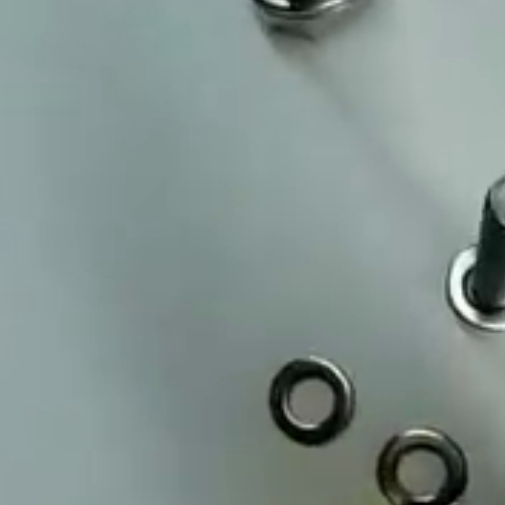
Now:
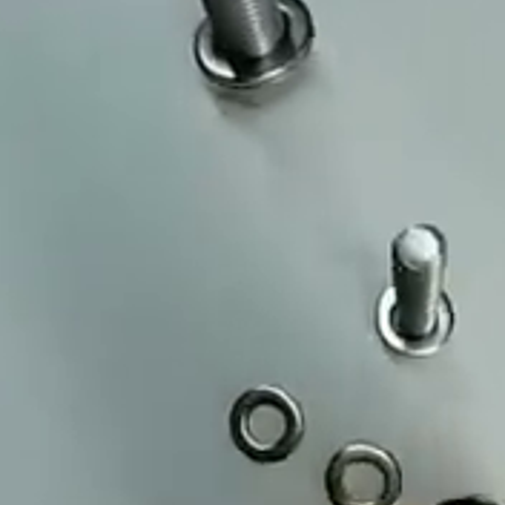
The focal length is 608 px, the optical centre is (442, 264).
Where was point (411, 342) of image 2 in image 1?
[487, 314]
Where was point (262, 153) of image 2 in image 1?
[320, 93]
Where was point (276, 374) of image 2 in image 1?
[327, 345]
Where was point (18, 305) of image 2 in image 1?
[41, 259]
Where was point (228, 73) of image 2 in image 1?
[282, 1]
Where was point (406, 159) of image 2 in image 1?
[484, 104]
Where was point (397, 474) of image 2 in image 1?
[461, 465]
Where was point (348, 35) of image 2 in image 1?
out of view
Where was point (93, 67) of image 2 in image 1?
[134, 1]
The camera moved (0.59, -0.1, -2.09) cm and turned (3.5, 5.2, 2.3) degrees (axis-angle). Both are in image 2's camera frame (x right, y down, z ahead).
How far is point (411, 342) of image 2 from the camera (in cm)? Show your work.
Same point in image 1: (487, 314)
Lens distortion: small
Corrected for the turn = (487, 314) rotated by (-3.5, -5.2, -2.3) degrees = (435, 351)
Shift in x = 435 - 411 = 24 px
Pixels from centre = 435 - 442 = -7 px
Depth = (focal length × move right - pixels from centre × move ahead) / shift = (608 × 0.59 - (-7) × (-2.09)) / 24 = (358.72 - 14.63) / 24 = 344.09 / 24 = 14.3 cm
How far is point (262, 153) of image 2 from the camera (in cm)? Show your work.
Same point in image 1: (320, 93)
Lens distortion: too large to triangulate
Estimated depth ≈ 16.9 cm
